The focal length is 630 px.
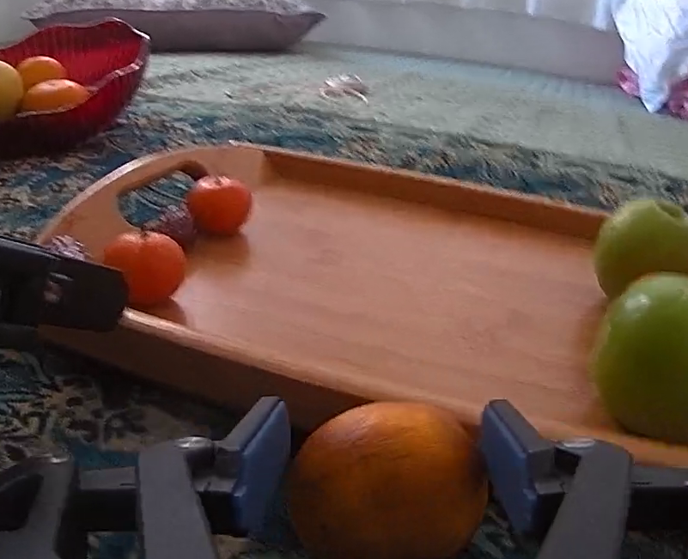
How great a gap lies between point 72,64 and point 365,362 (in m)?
0.542

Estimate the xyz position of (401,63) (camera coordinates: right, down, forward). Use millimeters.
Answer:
(125, -478, 1365)

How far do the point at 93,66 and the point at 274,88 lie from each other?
0.326 metres

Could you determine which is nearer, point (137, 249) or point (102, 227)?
point (137, 249)

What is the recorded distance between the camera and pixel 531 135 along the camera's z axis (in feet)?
2.531

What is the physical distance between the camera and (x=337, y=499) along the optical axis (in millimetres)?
122

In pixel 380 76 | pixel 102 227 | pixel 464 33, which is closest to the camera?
pixel 102 227

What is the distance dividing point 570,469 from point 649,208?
231 mm

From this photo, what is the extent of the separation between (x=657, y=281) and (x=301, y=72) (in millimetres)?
973

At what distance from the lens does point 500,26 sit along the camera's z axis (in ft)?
5.219

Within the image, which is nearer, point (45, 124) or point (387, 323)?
point (387, 323)

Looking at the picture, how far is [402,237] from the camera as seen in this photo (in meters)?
0.364

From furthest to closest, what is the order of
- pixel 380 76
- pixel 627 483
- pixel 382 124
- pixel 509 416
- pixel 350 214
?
pixel 380 76 > pixel 382 124 > pixel 350 214 > pixel 509 416 > pixel 627 483

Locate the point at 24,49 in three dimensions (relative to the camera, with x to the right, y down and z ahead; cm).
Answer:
(-35.2, -24.7, 60.6)

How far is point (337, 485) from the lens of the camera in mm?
122

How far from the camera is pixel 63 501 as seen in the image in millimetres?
77

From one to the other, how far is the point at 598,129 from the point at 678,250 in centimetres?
67.6

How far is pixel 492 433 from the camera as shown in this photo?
121mm

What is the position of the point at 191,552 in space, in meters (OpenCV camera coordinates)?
(-0.018, 0.032, 0.068)

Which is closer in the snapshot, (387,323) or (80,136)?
(387,323)

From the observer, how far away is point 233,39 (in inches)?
53.43

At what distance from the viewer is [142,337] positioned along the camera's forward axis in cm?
21.6

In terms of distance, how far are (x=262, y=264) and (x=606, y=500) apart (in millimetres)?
255
